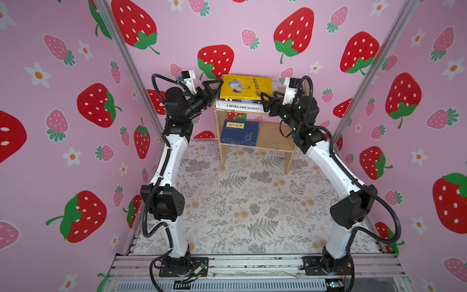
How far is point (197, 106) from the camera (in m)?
0.65
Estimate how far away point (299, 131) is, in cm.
59.6
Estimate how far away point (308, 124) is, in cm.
57.9
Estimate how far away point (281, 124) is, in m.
0.70
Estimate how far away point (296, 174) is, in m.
1.07
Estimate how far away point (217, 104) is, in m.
0.75
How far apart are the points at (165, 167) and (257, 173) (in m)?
0.64
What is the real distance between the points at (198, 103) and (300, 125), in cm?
36.4
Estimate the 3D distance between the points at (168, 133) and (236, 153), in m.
0.63
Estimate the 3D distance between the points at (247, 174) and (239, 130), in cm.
28.5
